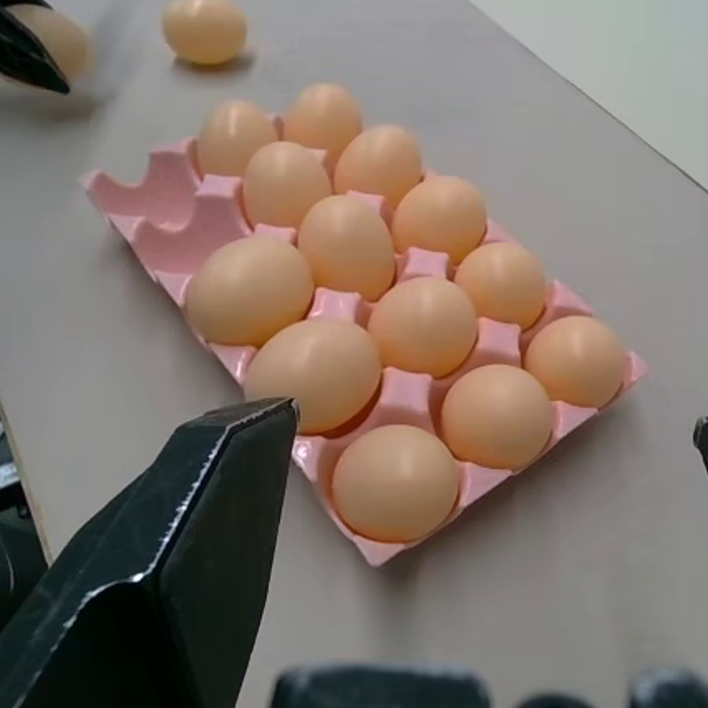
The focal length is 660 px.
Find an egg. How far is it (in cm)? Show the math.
Location: (397, 478)
Edge pixels: (332, 483), (458, 483)
Size in the image = 458 - 332 = 126 px
Physical size ≈ 4.1 cm
Distance from the camera = focal length × physical size / size in the image = 660 × 4.1 / 126 = 21.5 cm
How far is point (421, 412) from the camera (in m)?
0.232
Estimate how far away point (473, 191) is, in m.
0.301
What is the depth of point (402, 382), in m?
0.238
